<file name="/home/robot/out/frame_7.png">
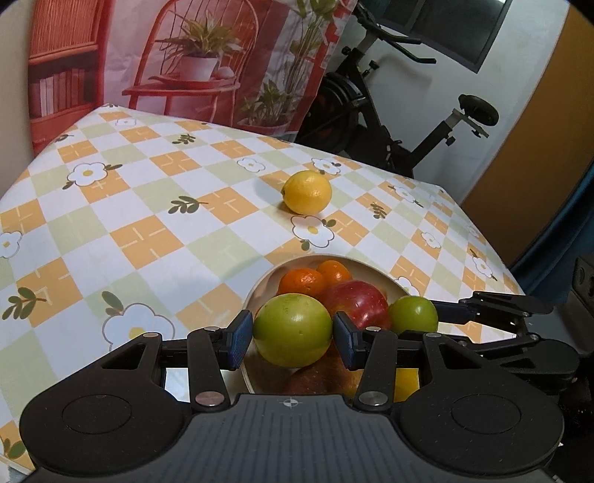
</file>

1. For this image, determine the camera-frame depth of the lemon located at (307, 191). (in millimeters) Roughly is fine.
318 millimetres
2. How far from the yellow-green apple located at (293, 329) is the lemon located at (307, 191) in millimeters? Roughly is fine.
212 millimetres
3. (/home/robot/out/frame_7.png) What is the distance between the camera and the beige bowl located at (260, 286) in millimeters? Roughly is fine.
218 millimetres
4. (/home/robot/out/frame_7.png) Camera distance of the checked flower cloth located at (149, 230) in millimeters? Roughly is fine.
250 millimetres
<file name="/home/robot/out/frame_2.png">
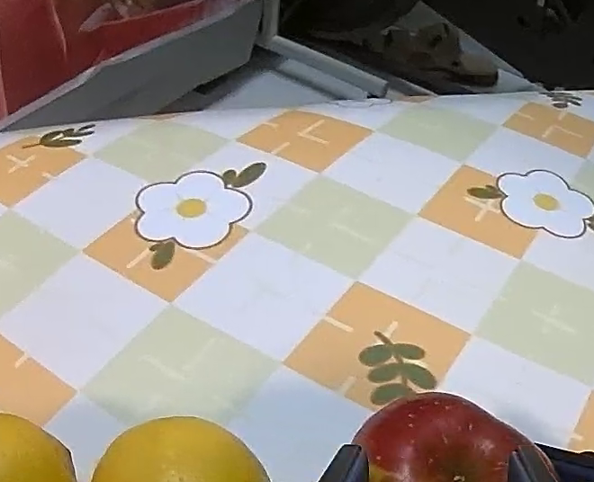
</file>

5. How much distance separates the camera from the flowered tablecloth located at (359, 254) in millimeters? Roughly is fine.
303 millimetres
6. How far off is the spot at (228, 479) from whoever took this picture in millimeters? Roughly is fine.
172 millimetres
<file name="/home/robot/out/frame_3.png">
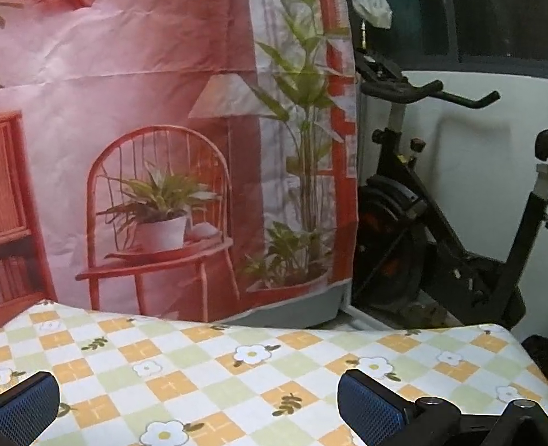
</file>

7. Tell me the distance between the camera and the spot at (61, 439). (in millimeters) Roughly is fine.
411 millimetres
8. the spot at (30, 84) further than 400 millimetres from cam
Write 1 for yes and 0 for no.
1
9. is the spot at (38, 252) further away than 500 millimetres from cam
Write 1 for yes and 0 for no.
1
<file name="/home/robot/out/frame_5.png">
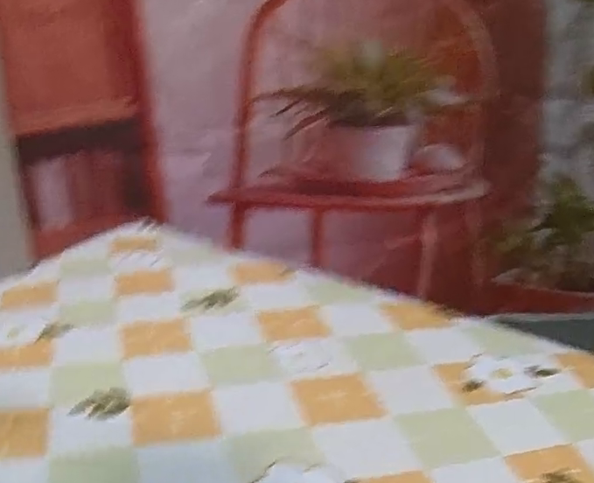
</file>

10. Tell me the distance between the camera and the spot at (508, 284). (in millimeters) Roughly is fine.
1157 millimetres
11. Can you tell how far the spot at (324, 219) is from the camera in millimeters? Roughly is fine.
1036 millimetres
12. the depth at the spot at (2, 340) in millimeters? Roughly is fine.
498 millimetres
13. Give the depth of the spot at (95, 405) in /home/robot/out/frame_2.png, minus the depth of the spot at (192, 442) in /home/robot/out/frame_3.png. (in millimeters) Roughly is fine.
-189 millimetres
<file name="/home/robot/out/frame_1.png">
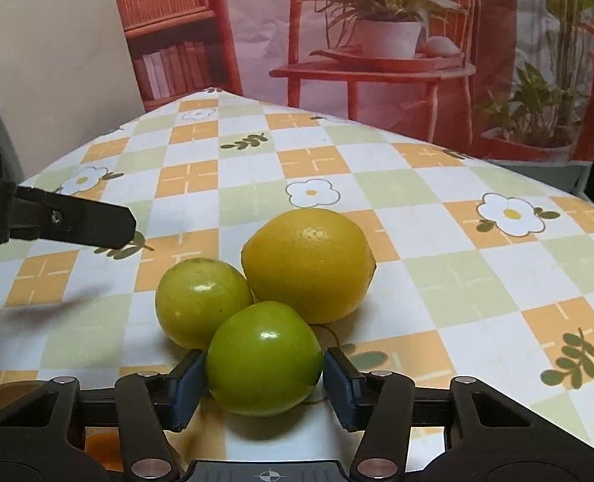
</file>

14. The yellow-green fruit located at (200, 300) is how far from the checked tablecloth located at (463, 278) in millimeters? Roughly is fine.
150 millimetres
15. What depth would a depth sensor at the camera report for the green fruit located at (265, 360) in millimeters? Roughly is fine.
121 millimetres
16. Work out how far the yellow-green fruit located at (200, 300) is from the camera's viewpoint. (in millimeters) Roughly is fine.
165 millimetres
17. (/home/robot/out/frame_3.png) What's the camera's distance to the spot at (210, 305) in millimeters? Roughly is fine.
1246 millimetres
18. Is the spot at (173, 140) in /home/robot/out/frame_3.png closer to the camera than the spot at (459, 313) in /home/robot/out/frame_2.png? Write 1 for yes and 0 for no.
0
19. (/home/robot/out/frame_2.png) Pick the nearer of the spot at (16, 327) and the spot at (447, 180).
The spot at (16, 327)
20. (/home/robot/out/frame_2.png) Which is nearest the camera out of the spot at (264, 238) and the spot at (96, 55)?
The spot at (264, 238)
